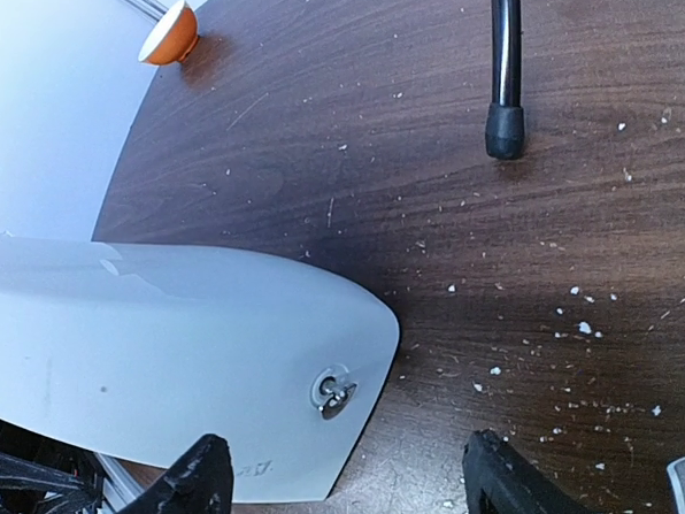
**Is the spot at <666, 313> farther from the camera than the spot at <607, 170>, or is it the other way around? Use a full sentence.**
Between the spot at <666, 313> and the spot at <607, 170>, the object deeper in the scene is the spot at <607, 170>.

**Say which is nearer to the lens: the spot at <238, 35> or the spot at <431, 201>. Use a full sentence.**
Depth-wise, of the spot at <238, 35> and the spot at <431, 201>, the nearer is the spot at <431, 201>.

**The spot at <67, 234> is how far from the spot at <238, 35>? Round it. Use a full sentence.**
Going straight from the spot at <238, 35> to the spot at <67, 234> covers 17 inches.

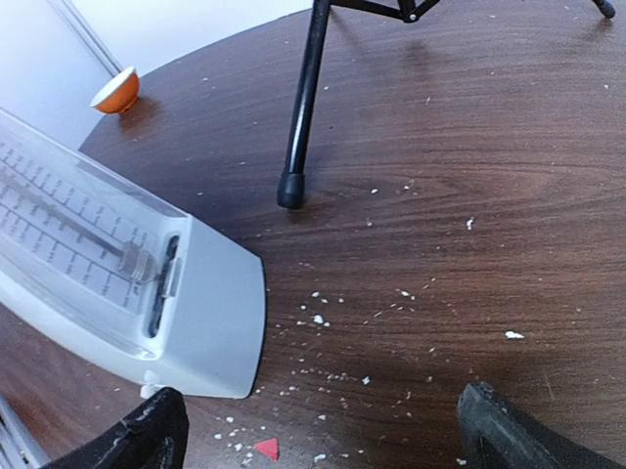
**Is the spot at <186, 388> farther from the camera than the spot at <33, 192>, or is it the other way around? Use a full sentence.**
Between the spot at <186, 388> and the spot at <33, 192>, the object deeper in the scene is the spot at <186, 388>.

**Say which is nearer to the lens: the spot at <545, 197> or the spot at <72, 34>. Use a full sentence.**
Depth-wise, of the spot at <545, 197> and the spot at <72, 34>, the nearer is the spot at <545, 197>.

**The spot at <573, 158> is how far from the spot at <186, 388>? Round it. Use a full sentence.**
Going straight from the spot at <186, 388> to the spot at <573, 158> covers 11 inches.

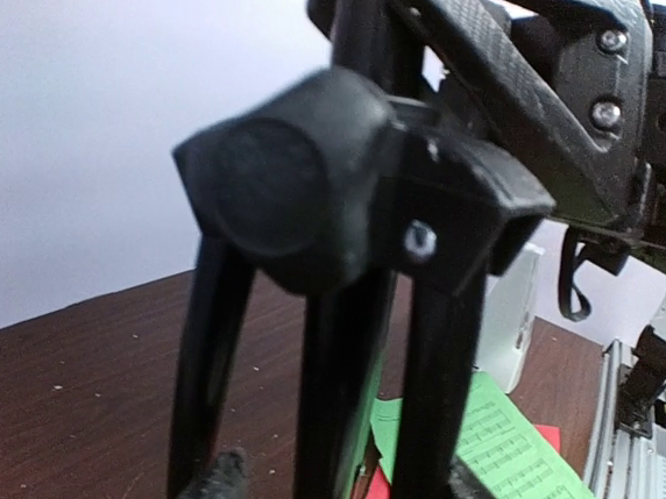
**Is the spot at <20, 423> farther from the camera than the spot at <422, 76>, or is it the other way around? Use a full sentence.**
Between the spot at <20, 423> and the spot at <422, 76>, the object deeper in the scene is the spot at <20, 423>.

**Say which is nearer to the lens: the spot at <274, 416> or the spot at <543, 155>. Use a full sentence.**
Depth-wise, of the spot at <274, 416> and the spot at <543, 155>, the nearer is the spot at <543, 155>.

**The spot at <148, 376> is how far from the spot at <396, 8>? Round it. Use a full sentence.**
Going straight from the spot at <396, 8> to the spot at <148, 376> covers 18 inches.

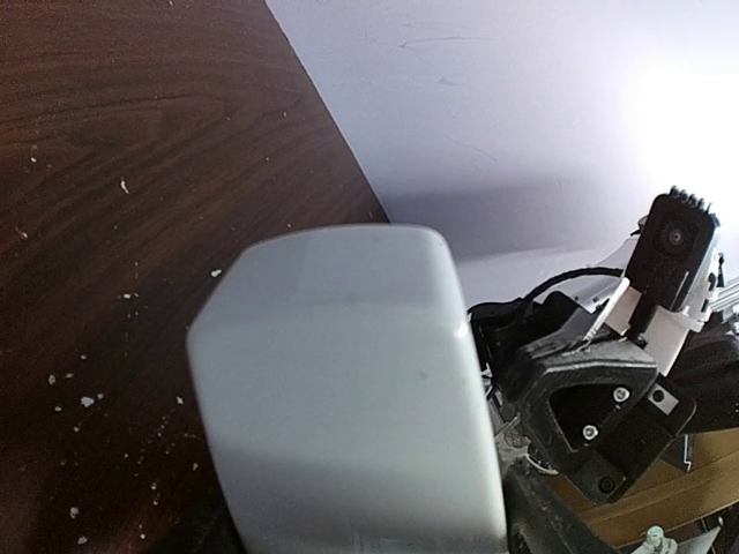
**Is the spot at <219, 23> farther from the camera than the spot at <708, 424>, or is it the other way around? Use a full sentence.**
Between the spot at <219, 23> and the spot at <708, 424>, the object deeper in the scene is the spot at <219, 23>.

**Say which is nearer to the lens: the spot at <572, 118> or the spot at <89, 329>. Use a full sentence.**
Depth-wise, of the spot at <572, 118> and the spot at <89, 329>, the nearer is the spot at <89, 329>.

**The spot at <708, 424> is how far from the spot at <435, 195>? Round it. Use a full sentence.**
Going straight from the spot at <435, 195> to the spot at <708, 424> covers 19 inches.

